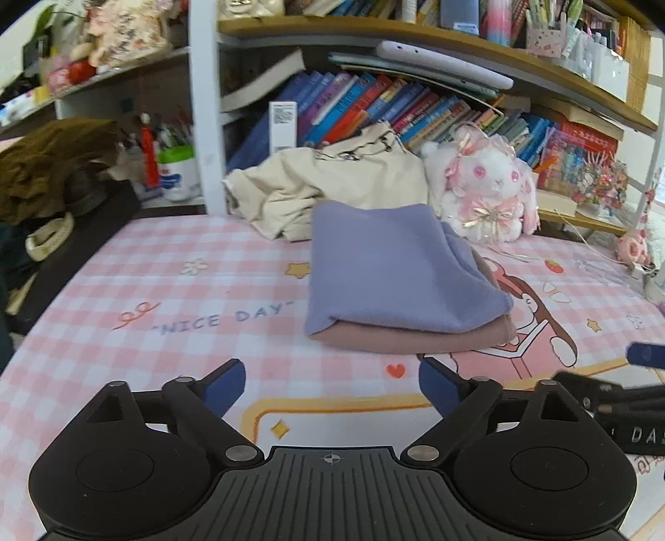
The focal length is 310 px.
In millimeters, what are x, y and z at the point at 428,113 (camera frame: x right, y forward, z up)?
(166, 463, 304)

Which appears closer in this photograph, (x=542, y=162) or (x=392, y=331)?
(x=392, y=331)

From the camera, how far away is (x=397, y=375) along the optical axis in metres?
0.259

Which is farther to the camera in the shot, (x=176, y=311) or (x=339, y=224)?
(x=339, y=224)

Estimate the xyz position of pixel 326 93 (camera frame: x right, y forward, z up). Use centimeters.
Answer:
(-1.2, 45.8, 33.4)

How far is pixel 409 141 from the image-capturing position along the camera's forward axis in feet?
1.620

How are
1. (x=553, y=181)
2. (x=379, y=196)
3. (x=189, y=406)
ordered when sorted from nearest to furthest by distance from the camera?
1. (x=189, y=406)
2. (x=379, y=196)
3. (x=553, y=181)

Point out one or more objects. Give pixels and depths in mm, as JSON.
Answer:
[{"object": "pink checked mat", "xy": [166, 299], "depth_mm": 324}, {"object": "crumpled cream T-shirt", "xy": [332, 186], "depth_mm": 436}, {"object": "folded lavender garment", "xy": [390, 266], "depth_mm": 302}, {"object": "white plush bunny", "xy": [486, 194], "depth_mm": 408}]

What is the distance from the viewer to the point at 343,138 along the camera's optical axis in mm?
488

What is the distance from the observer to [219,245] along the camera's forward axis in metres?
0.422

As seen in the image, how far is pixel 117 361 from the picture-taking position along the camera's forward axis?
0.813ft

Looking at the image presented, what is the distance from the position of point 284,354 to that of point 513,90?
2.178ft

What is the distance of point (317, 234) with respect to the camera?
334mm

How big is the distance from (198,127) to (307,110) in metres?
0.187

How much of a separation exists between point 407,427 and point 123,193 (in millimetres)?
594

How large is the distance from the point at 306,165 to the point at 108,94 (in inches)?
25.54

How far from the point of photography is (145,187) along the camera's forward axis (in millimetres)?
554

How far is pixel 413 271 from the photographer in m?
0.297
